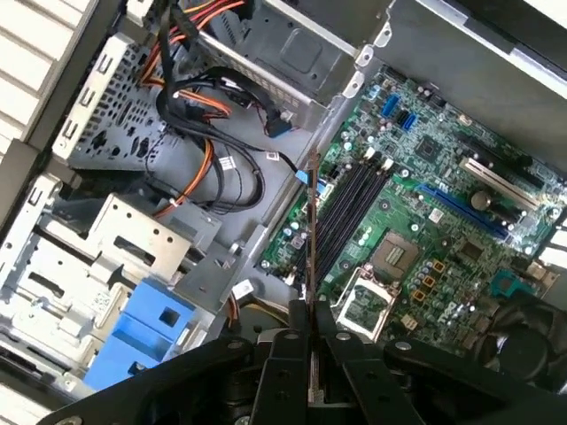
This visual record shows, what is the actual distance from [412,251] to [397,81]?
0.572ft

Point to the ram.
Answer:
(313, 239)

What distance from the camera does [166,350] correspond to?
223mm

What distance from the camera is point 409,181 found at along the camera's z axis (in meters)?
0.36

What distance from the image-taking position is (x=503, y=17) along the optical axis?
7.67 inches

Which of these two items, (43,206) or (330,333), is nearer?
(330,333)

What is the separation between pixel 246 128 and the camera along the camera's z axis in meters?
0.37

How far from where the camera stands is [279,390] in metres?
0.08

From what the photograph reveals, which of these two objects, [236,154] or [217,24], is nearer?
[217,24]

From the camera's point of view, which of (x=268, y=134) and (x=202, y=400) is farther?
(x=268, y=134)

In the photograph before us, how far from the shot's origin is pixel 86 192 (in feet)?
0.79

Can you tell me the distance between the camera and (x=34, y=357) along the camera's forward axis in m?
0.23

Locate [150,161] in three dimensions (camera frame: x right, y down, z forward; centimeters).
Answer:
(-13.9, -5.7, 36.1)

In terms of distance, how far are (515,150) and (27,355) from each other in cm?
45.3

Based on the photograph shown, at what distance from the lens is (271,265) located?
0.37m

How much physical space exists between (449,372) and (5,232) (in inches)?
9.96

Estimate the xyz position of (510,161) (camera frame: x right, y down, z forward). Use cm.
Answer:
(22.9, -5.6, 35.1)

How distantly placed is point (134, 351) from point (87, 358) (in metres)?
0.04
